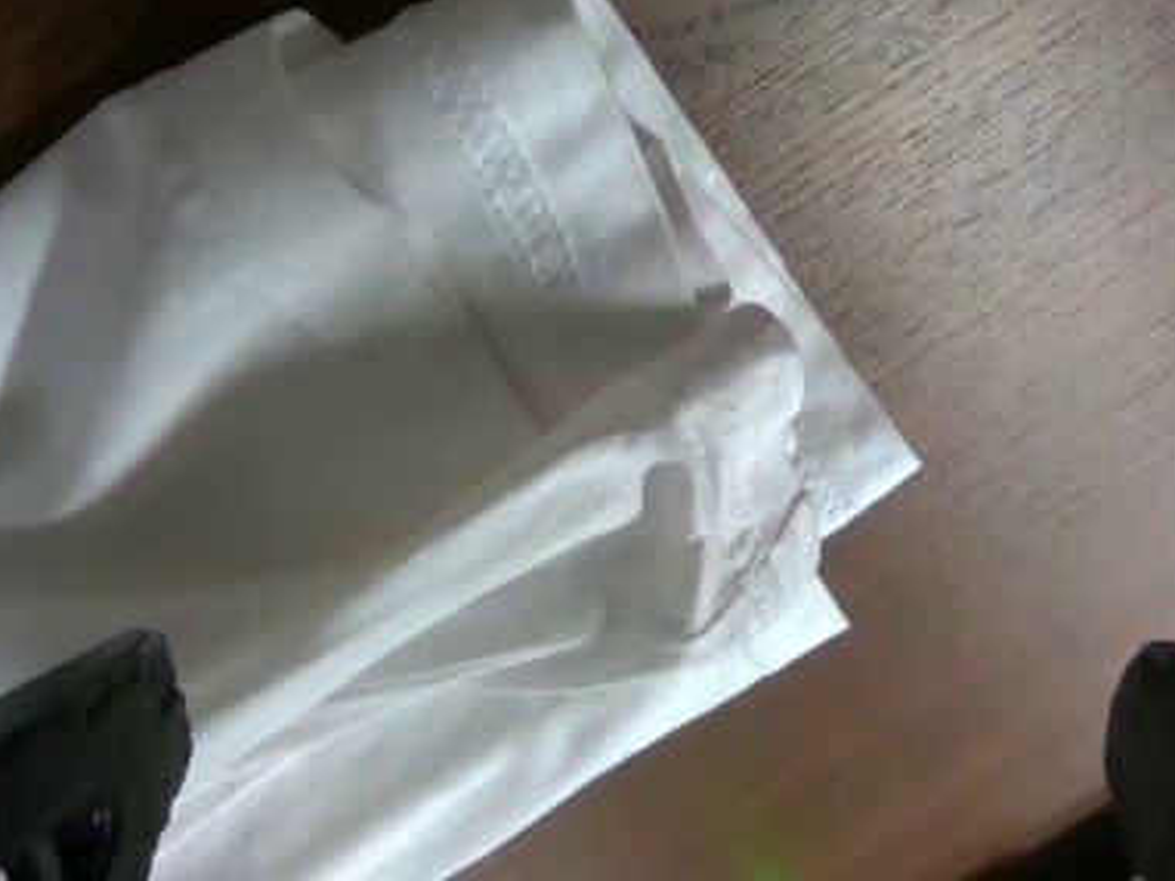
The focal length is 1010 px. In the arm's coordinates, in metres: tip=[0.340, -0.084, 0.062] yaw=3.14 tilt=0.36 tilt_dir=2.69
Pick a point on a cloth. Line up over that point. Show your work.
Cloth: at (357, 391)
Where the gripper would land: (523, 372)
Offset right in the picture ≈ -0.022 m
Offset up in the picture ≈ -0.002 m
Picture right, in the arm's axes = (cos(yaw), sin(yaw)) = (cos(3.14), sin(3.14)) = (-1.000, 0.002)
Picture up, in the arm's axes = (-sin(yaw), cos(yaw)) = (-0.002, -1.000)
Move = offset right · picture right + offset up · picture up = -0.022 · (-1.000, 0.002) + (-0.002) · (-0.002, -1.000) = (0.022, 0.002) m
New position = tip + move = (0.340, -0.084) + (0.022, 0.002) = (0.362, -0.082) m
Distance to move = √(0.022² + 0.002²) = 0.022 m
Already lined up (within 0.02 m)? 0.022 ≥ 0.02, so no
